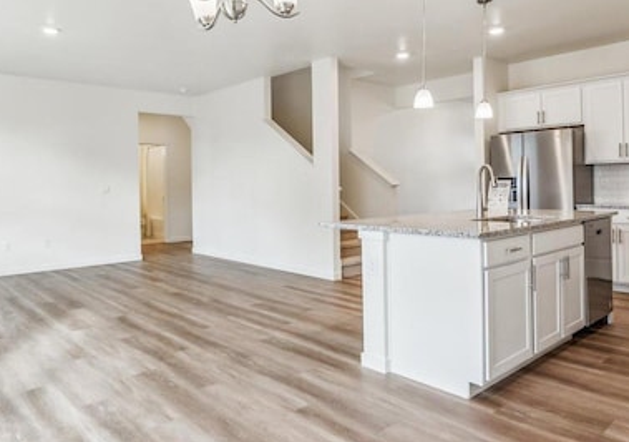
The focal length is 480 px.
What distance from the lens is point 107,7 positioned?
4.00 meters

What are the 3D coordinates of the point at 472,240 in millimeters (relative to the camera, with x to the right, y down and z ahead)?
(830, 98, 2653)

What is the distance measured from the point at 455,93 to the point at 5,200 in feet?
21.4

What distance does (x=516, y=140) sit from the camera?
5.72 metres

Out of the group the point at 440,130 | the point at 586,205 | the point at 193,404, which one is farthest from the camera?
the point at 440,130

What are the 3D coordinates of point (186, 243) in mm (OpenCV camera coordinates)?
(-2670, 454, 9858)

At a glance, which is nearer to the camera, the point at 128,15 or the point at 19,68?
the point at 128,15

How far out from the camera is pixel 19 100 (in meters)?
6.32

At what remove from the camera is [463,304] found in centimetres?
270

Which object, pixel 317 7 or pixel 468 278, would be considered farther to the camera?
pixel 317 7

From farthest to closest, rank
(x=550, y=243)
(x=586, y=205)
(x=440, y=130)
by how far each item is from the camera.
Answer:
1. (x=440, y=130)
2. (x=586, y=205)
3. (x=550, y=243)

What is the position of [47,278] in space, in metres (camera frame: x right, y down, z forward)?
(-3.50, 0.74, 6.09)

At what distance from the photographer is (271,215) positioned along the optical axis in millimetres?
6862

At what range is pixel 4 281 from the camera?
5.87 m

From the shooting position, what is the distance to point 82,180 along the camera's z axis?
697 centimetres

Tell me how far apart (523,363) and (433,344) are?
58 centimetres

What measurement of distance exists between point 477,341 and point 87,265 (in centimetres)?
611

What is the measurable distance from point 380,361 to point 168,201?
783 cm

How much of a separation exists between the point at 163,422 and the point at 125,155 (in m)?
5.87

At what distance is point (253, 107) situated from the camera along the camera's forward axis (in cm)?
708

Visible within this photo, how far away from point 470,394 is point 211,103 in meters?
6.47

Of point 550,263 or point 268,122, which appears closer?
point 550,263

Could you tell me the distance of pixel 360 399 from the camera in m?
2.65
